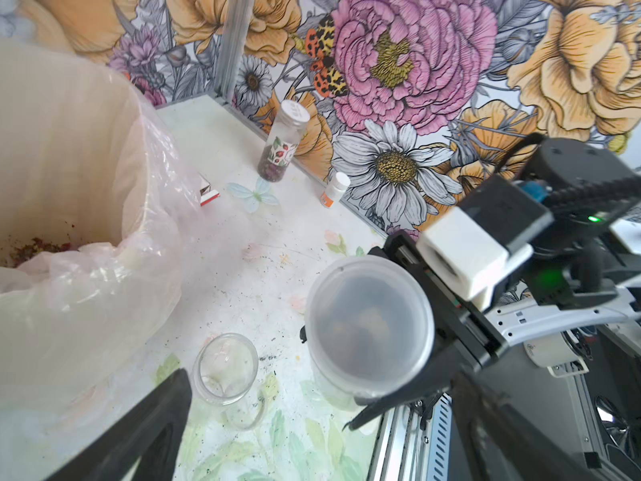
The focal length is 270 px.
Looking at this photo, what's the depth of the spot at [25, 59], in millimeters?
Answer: About 215 millimeters.
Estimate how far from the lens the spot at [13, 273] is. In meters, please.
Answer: About 0.134 meters.
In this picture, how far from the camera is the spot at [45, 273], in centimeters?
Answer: About 13.8 centimeters.
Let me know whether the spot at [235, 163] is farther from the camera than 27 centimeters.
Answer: Yes.
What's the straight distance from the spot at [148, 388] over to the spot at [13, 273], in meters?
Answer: About 0.273 meters.
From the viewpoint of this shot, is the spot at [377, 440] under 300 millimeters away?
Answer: No.
